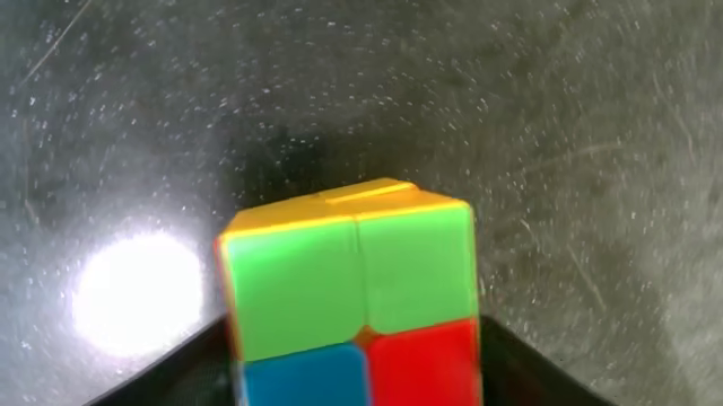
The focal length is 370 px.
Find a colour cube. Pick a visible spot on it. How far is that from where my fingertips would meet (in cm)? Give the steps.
Where the fingertips would meet: pixel (360, 320), depth ≈ 9.9 cm
Colour cube: pixel (328, 270), depth ≈ 6.9 cm
Ahead = object depth - fingertip depth = 6.9 - 9.9 = -3.0 cm
Right of the fingertips ≈ -0.6 cm
Down from the fingertips ≈ -1.9 cm
Distance = √(ahead² + right² + down²) = √((-3.0)² + (-0.6)² + (-1.9)²) = 3.6 cm
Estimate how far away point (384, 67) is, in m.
0.117
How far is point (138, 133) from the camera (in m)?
0.106
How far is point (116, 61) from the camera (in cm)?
10.2
